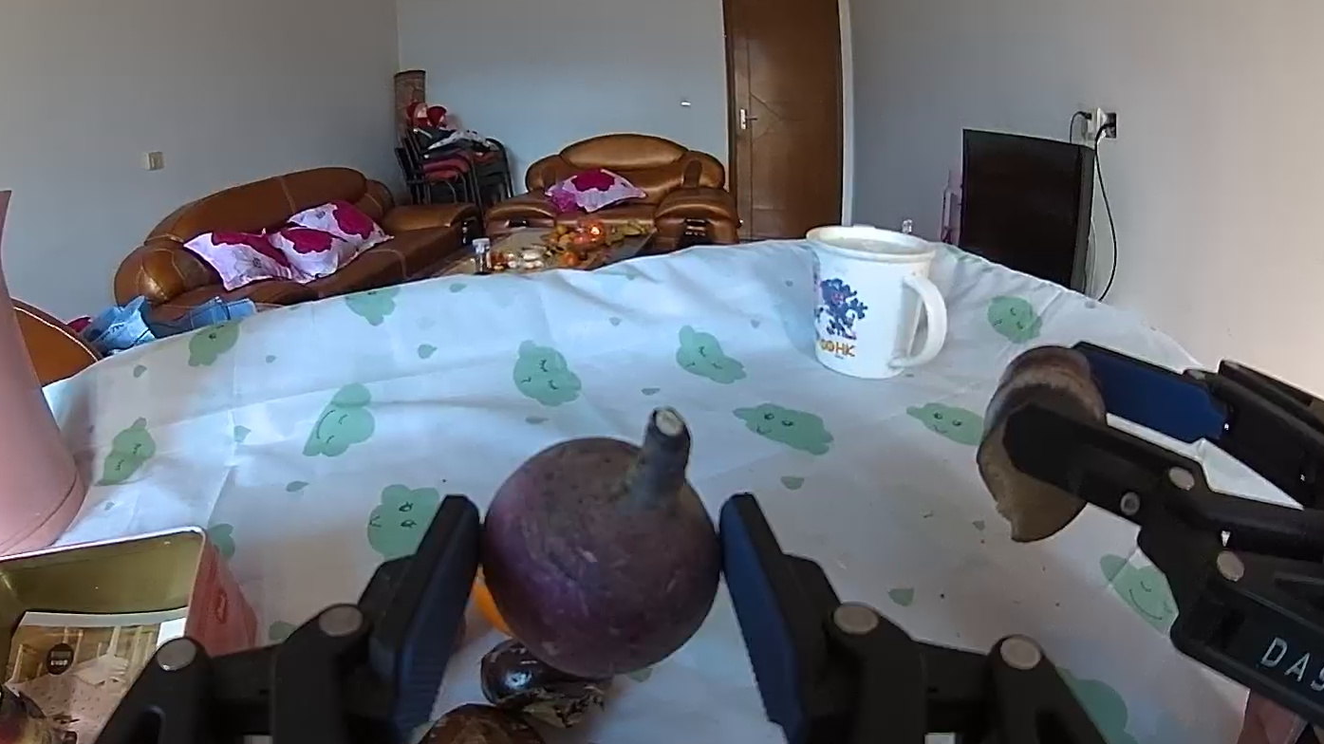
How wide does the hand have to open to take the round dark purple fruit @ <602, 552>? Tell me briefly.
Best guess: 1.7 inches.
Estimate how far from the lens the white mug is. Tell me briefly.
Somewhere near 14.1 inches.
